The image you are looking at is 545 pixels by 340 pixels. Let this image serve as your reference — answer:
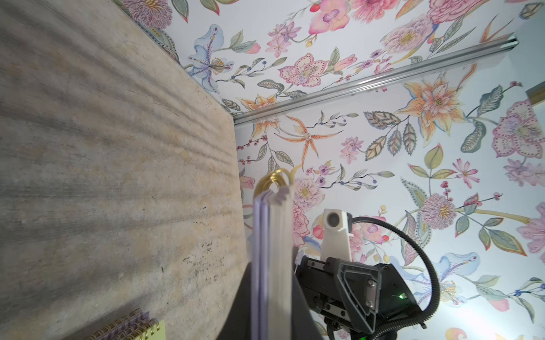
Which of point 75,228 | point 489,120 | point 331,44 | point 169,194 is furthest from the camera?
point 489,120

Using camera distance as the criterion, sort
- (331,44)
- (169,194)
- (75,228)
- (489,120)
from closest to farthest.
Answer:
(75,228)
(169,194)
(331,44)
(489,120)

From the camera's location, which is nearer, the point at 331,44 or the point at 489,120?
the point at 331,44

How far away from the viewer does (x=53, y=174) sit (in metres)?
0.208

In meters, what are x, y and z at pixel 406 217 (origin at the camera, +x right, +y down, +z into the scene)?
(0.443, 0.156, 0.617)

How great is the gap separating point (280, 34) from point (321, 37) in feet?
0.366

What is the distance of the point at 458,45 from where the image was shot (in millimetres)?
604

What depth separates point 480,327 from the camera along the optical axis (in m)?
0.528

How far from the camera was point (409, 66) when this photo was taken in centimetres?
66.4

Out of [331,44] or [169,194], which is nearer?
[169,194]

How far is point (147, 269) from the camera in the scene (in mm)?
294

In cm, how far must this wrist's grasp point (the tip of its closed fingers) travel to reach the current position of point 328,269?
21.5

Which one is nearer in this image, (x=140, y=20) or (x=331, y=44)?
(x=140, y=20)

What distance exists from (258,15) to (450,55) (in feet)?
2.189

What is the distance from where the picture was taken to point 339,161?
702 millimetres

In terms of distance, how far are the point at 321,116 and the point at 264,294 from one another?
0.749m

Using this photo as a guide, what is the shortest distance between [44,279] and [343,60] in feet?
2.401

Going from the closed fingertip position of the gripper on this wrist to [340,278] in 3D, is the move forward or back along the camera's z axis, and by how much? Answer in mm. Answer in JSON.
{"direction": "forward", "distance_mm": 107}

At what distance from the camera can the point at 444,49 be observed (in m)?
0.614

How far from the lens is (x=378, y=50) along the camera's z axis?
574mm

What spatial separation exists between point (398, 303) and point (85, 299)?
1.335ft

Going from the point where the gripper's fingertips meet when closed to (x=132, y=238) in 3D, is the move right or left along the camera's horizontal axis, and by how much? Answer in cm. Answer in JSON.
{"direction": "left", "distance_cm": 20.2}

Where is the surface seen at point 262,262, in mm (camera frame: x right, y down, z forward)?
(-3, 30, 62)

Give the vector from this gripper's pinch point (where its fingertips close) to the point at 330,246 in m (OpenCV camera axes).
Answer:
(0.097, 0.072, 0.212)

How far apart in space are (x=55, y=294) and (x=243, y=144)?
2.172 ft

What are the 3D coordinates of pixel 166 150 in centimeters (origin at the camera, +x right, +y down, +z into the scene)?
(-20.4, -2.9, 37.8)

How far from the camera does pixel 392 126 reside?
67.3 cm
